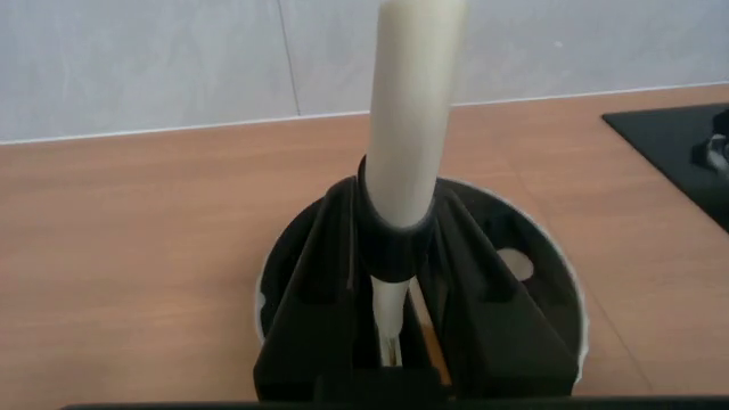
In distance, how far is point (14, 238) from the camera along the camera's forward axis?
1.475 feet

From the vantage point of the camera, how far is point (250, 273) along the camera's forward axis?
41.2cm

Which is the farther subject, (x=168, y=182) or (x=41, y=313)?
(x=168, y=182)

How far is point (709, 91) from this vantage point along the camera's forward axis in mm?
733

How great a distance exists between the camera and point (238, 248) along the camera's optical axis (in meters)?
0.439

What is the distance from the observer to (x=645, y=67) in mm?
696

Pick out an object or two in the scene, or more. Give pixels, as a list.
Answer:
- lid (535, 268)
- cream-handled utensil (416, 103)

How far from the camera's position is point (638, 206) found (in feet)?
1.628

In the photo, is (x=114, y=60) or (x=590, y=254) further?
(x=114, y=60)

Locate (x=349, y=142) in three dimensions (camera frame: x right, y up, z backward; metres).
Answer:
(-0.023, 0.108, -0.601)

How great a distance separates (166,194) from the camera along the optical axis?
0.512 metres

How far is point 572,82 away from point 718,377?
54.6 cm

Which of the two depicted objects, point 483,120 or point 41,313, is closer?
point 41,313

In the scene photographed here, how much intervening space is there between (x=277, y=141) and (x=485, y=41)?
39.0cm

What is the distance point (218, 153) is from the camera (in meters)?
0.585

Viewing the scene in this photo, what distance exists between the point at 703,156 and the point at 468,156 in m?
0.372

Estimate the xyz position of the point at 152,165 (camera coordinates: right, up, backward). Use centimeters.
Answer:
(-32.1, 6.7, -56.0)

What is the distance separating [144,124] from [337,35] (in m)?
0.380
